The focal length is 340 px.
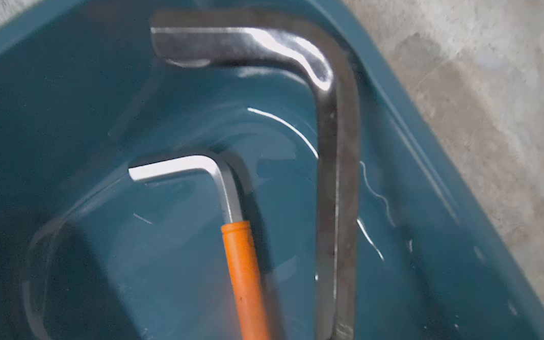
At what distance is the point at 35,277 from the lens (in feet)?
0.501

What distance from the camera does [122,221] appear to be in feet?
0.510

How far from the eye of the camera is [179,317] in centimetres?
14.6

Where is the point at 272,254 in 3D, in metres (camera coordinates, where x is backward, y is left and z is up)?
(-0.145, -0.001, -0.034)

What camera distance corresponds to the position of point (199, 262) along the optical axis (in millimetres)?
148

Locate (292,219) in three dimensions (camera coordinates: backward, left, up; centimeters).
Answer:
(-14.5, -0.9, -2.0)

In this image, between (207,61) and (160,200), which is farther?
(160,200)

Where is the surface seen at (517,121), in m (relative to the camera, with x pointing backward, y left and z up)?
(-0.145, -0.112, 0.021)

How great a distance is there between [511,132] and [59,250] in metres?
0.201

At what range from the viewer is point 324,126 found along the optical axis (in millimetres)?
89

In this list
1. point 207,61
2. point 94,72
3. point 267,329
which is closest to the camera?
point 207,61

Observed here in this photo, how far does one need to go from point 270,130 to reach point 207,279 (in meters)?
0.065

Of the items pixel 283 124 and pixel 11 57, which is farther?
pixel 283 124

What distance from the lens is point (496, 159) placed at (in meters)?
0.143

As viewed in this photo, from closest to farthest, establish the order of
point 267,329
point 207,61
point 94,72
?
1. point 207,61
2. point 94,72
3. point 267,329

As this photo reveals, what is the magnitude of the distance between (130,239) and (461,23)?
0.564 feet

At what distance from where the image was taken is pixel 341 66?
8.9 cm

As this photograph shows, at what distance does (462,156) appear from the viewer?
14.6 cm

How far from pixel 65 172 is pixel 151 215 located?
3.4 cm

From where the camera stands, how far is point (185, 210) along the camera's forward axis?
153 mm

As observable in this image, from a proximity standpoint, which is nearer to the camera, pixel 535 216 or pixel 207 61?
pixel 207 61

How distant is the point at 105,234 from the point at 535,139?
0.192m
